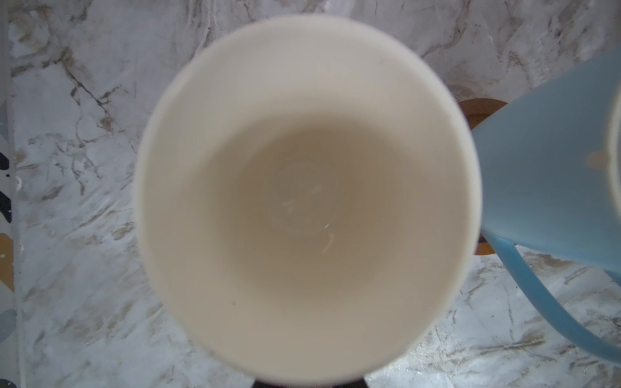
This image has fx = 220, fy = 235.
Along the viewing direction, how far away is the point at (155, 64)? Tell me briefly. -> Maybe 17.8 cm.
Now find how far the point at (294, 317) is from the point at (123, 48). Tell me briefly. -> approx 23.8 cm
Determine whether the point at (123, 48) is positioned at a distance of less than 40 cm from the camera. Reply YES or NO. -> YES.
